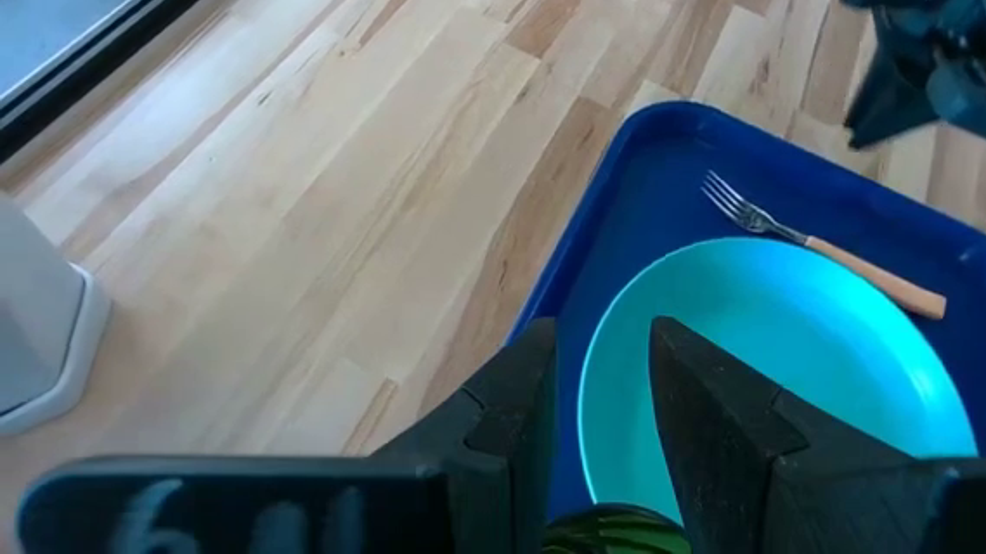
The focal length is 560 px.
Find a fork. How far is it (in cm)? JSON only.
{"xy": [919, 300], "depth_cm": 41.8}
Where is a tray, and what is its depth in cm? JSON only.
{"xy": [645, 215], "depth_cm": 44.0}
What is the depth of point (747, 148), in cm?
47.2
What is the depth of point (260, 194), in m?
0.402
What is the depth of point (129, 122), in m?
0.411
